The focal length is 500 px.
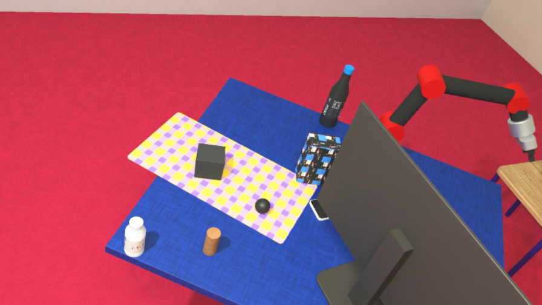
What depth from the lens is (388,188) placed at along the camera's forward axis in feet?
3.552

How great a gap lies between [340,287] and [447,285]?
0.336 m

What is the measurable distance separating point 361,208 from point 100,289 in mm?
1360

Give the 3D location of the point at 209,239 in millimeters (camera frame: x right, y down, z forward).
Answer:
(-147, 209, 1199)

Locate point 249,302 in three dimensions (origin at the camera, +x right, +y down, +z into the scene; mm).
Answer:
(-50, 351, 1179)

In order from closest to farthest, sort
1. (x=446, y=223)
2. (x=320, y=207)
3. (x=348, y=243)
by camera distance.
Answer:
1. (x=446, y=223)
2. (x=348, y=243)
3. (x=320, y=207)

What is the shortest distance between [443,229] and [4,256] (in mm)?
1846

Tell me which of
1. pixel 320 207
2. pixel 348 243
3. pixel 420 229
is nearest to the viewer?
pixel 420 229

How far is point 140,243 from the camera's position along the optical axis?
3.823 feet

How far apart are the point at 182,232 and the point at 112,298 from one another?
984 mm

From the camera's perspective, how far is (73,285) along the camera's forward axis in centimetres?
206.6

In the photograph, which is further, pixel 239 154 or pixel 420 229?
pixel 239 154

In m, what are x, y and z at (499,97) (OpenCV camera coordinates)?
(0.692, -0.167, 1.520)

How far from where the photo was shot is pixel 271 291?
1.214 m

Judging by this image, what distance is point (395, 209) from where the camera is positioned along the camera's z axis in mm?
1074

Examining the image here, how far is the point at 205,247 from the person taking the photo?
122.7 cm

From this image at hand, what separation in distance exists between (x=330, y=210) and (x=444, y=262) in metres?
0.378

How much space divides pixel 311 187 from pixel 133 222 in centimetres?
56.2

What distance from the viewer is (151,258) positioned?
120.1 centimetres

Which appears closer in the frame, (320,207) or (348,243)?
(348,243)

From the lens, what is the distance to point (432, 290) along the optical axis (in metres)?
1.015

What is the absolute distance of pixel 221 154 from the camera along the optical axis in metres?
1.397
